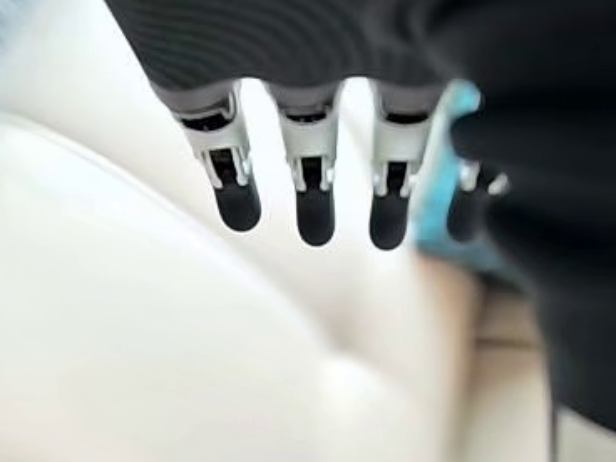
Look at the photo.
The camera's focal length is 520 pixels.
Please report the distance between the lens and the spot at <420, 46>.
0.070 metres
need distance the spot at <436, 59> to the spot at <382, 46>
0.011 metres
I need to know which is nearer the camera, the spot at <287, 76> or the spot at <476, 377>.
the spot at <287, 76>
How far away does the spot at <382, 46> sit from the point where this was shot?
0.079 metres
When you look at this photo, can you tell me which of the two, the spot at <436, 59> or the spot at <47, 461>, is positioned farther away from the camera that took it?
the spot at <47, 461>
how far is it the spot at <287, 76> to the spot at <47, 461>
0.289 metres
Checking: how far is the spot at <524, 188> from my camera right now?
0.061 metres
